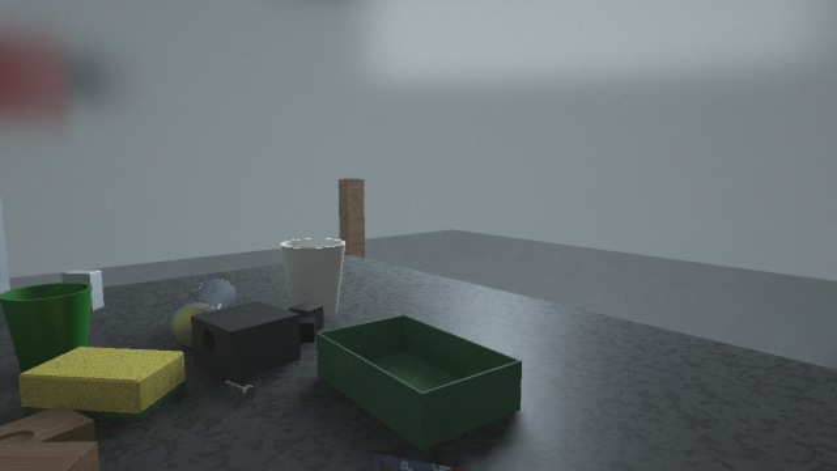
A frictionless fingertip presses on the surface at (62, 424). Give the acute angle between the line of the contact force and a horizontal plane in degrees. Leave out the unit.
89
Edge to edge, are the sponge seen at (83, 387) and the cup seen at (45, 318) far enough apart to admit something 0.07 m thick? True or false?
false
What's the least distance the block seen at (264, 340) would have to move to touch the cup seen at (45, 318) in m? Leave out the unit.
0.10
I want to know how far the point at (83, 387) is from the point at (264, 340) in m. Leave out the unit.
0.15
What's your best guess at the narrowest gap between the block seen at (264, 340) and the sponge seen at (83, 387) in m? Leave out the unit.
0.03
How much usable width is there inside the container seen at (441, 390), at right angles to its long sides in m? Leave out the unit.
0.10
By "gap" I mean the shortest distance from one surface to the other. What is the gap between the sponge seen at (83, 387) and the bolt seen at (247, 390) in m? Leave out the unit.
0.04
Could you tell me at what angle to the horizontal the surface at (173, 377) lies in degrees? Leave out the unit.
89
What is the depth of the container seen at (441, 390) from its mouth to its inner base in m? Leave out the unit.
0.04
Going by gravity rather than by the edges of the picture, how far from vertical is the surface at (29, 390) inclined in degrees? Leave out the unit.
0
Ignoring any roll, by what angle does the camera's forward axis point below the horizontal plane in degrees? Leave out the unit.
8
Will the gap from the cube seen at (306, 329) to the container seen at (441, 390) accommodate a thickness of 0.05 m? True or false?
true
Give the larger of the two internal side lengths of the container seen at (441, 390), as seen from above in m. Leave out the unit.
0.16
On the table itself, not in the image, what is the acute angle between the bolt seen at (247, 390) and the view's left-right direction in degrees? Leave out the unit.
35
